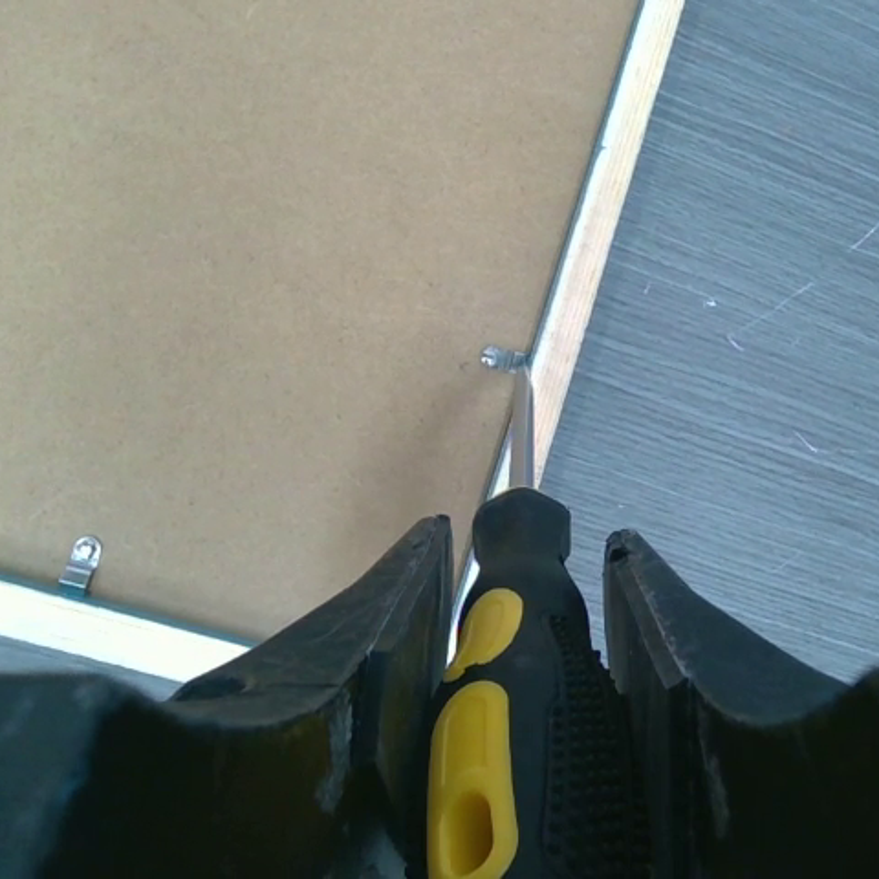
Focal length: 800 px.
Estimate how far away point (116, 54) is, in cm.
25.7
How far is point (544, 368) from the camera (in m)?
0.28
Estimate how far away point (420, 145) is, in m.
0.28
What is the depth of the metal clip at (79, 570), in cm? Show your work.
Actual size ~ 1.8 cm
Endpoints: (71, 592), (93, 537)
Size in the image = sqrt((93 - 71)**2 + (592 - 537)**2) = 59 px
Depth = focal length * actual size / size in the image = 800 * 1.8 / 59 = 24.4 cm
